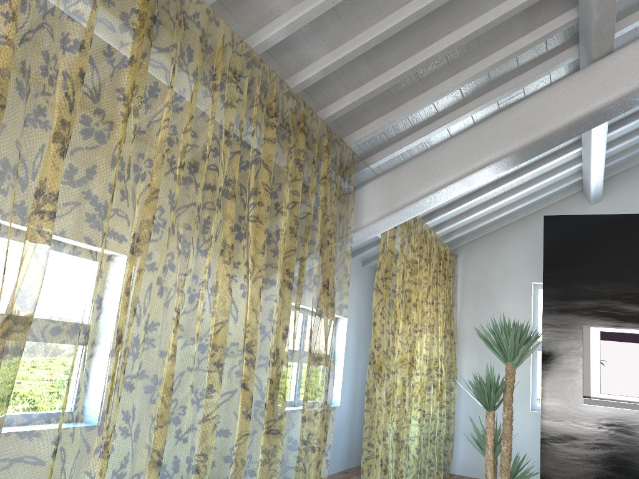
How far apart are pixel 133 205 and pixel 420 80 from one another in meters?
4.83

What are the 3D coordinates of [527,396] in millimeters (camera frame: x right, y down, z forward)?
(2346, 1776, 6239)

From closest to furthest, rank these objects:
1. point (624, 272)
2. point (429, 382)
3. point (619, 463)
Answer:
point (619, 463)
point (624, 272)
point (429, 382)

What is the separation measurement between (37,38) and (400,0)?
14.4 feet

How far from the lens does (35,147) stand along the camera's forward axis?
21.8 ft

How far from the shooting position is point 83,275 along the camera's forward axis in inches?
265

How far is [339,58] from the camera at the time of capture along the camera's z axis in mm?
3076

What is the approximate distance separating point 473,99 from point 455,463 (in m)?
4.34

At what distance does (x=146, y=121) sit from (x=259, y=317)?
9.86 feet

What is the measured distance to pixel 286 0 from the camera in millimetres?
2679

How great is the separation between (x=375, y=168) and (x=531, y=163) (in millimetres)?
1873

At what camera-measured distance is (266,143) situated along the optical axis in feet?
39.0

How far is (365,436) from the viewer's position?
11.5 m

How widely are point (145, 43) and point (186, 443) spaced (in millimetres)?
8848

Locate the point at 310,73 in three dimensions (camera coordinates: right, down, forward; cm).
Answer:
(-5, -94, 313)

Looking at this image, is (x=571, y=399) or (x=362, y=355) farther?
(x=362, y=355)

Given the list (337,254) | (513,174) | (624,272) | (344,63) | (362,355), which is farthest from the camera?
(337,254)

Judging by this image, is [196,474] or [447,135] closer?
[447,135]

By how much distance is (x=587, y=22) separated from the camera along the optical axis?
130 inches

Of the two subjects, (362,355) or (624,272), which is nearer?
(624,272)

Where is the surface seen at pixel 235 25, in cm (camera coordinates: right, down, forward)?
(-41, -105, 271)

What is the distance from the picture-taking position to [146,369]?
6790mm

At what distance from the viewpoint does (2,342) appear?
9.89 m
